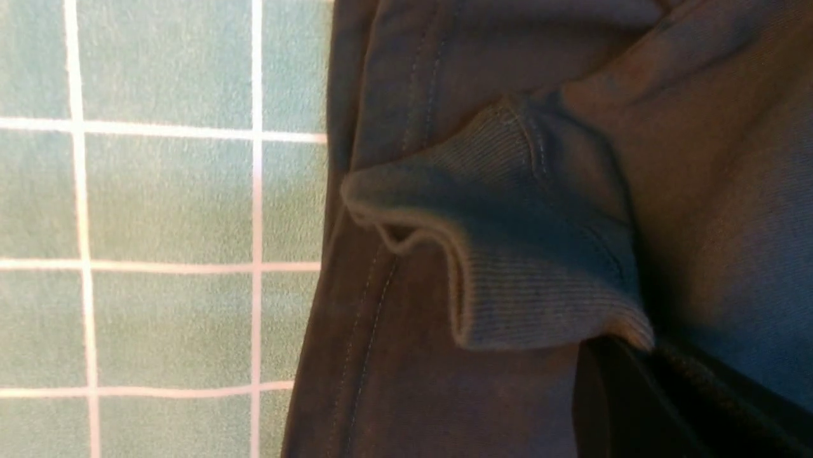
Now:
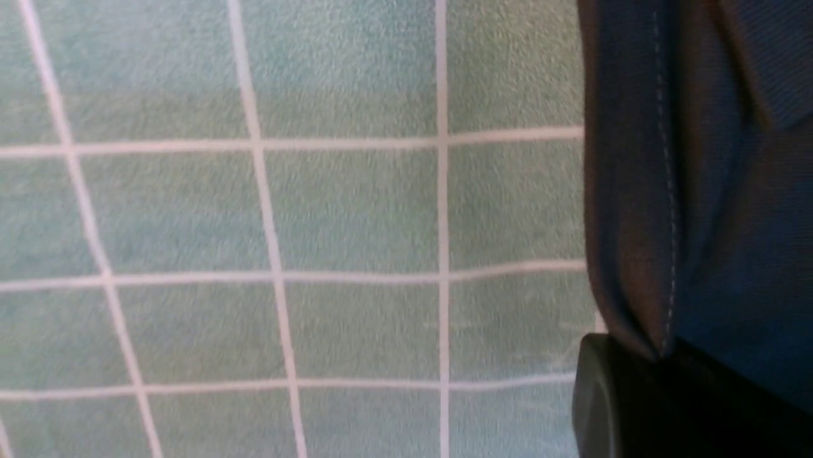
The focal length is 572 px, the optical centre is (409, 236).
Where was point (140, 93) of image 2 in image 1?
out of view
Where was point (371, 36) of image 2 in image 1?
[199, 436]
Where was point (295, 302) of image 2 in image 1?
out of view
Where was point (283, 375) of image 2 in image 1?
out of view
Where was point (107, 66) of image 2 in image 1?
out of view
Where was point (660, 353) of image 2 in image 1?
on the gripper
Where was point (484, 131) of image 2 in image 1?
out of view
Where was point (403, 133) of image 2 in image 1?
out of view
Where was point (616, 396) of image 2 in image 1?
on the gripper
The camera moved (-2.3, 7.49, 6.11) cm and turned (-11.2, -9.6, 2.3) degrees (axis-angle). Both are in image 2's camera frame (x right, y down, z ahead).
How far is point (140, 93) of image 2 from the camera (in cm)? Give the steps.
In image 1: out of view, so can't triangulate
Depth by eye ≈ 14.1 cm
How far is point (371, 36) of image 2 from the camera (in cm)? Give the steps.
In image 1: (199, 436)
Lens distortion: small
Without the rotation = (199, 436) rotated by (11.2, 9.6, -2.3) degrees = (315, 317)
Parallax in y = 317 − 36 = 281 px
Pixels from centre = 317 − 236 = 81 px
Depth = (focal length × move down − pixels from centre × move ahead) ÷ parallax = (572 × 7.49 − 81 × 6.11) ÷ 281 = (4284.28 − 494.91) ÷ 281 = 3789.37 ÷ 281 = 13.5 cm
